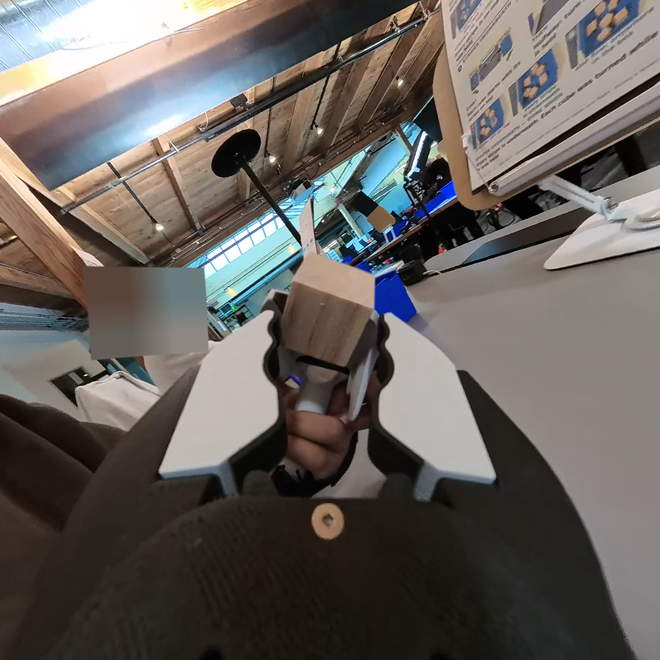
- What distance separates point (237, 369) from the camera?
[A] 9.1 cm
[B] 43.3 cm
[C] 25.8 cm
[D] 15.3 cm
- [A] 9.1 cm
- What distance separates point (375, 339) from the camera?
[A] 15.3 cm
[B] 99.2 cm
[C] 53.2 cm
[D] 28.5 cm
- [A] 15.3 cm
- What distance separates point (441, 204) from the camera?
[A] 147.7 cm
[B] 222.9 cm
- [B] 222.9 cm
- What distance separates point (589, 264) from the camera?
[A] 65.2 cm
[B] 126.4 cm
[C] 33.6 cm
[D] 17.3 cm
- [C] 33.6 cm
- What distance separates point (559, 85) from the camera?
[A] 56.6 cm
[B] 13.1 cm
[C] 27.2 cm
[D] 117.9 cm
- [C] 27.2 cm
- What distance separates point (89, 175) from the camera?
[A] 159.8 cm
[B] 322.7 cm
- [B] 322.7 cm
